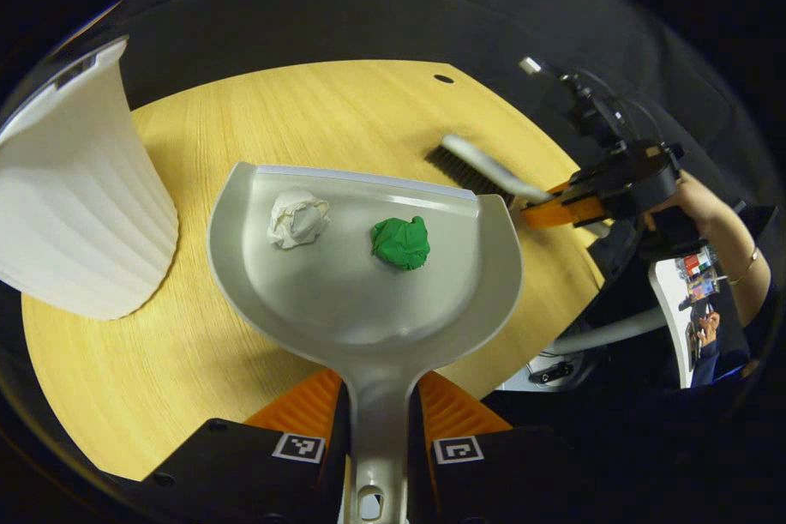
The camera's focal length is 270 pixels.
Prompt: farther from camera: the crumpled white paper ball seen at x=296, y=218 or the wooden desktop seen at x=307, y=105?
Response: The wooden desktop.

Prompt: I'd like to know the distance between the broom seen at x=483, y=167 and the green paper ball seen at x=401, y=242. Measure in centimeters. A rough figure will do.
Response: About 18 centimeters.

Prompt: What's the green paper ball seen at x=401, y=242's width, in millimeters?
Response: About 37 millimeters.

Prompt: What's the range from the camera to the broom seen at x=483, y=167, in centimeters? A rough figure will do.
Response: About 28 centimeters.

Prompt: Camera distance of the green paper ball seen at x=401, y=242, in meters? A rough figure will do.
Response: About 0.17 meters.

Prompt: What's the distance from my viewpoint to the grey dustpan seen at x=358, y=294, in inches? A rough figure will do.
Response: About 7 inches.

